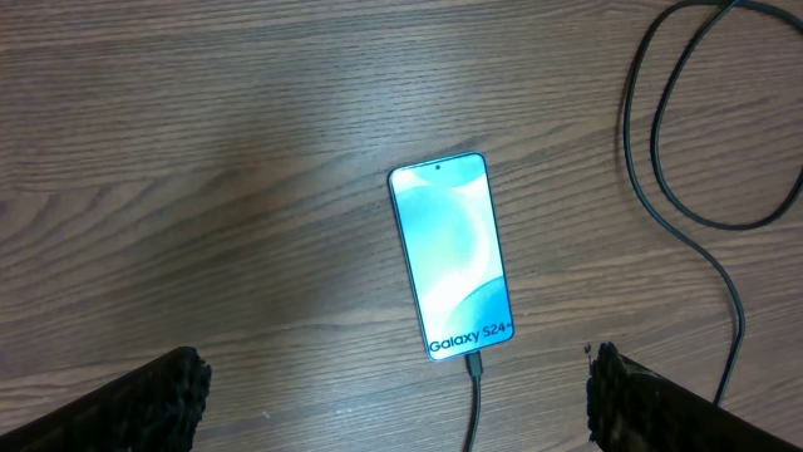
Operator: Is the gap between the fingertips and the phone at (439,187) smaller than 30 cm?
Robot: yes
